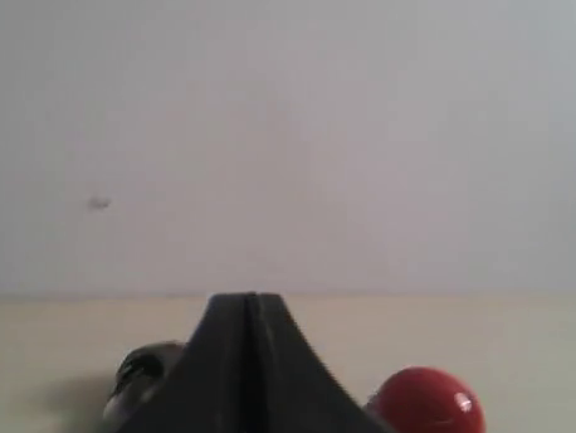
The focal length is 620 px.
Okay, the point at (238, 400) versus the point located at (426, 404): which one's closer to the camera?
Answer:
the point at (238, 400)
Which one is closer to the lens, the point at (68, 126) or the point at (532, 8), in this image?
Answer:
the point at (68, 126)
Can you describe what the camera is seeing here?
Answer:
A pale beige surface stretches back to a plain greyish-white wall with a small dark mark on it. Dark gripper fingers rise from the bottom middle, with a shiny dark and silvery object to their left and a glossy, rounded red object to their right. The picture is rather blurry.
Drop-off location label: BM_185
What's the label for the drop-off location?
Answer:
BM_185
Between the point at (63, 428) and the point at (156, 316), what's closest to the camera?
Answer:
the point at (63, 428)
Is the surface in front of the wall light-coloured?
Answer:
Yes, it's pale beige.
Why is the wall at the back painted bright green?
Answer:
The wall isn't green; it's a pale, greyish white.
